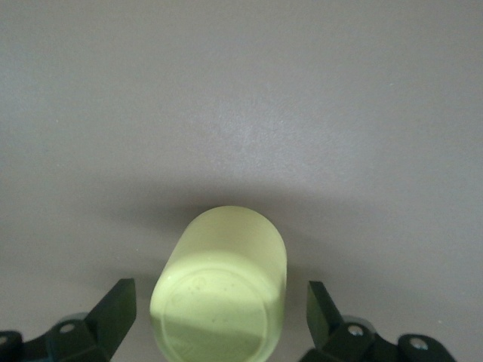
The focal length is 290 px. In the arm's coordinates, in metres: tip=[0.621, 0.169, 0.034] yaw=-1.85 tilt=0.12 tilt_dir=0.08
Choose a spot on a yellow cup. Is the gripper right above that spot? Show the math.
Yellow cup: at (216, 307)
Where the gripper would land: (224, 288)
Error right in the picture ≈ 0.002 m
Error up in the picture ≈ 0.009 m, after correcting for the viewing angle (in raw pixels, the point is below the landing spot)
Picture right, in the arm's axes = (cos(yaw), sin(yaw)) = (cos(-1.85), sin(-1.85)) = (-0.276, -0.961)
Picture up, in the arm's axes = (-sin(yaw), cos(yaw)) = (0.961, -0.276)
Move = error right · picture right + error up · picture up = 0.002 · (-0.276, -0.961) + 0.009 · (0.961, -0.276) = (0.008, -0.004) m
Goal = tip + move = (0.621, 0.169) + (0.008, -0.004) = (0.629, 0.165) m
Distance to move = √(0.008² + (-0.004)²) = 0.009 m
Lined up (within 0.02 m)? 0.009 < 0.02, so yes
